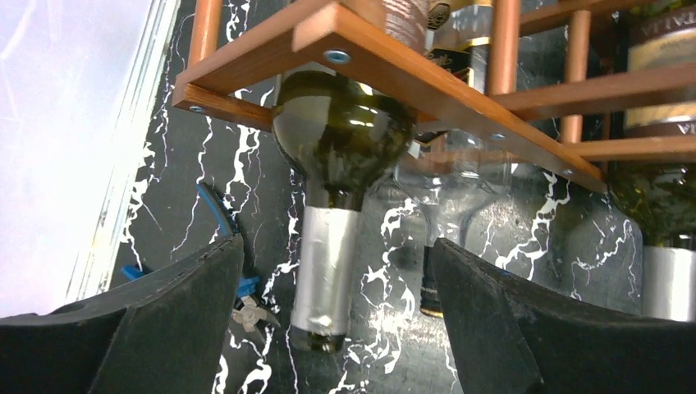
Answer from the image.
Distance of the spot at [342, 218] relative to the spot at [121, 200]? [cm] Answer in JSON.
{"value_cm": 27.4}
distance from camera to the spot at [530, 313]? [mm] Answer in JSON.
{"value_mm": 71}
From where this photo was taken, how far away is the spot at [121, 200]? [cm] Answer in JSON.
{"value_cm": 33.9}
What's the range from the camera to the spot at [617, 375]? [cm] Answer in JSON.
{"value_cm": 5.3}
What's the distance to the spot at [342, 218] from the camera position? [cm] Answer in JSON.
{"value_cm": 16.6}
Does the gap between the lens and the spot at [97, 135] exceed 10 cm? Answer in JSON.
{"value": true}
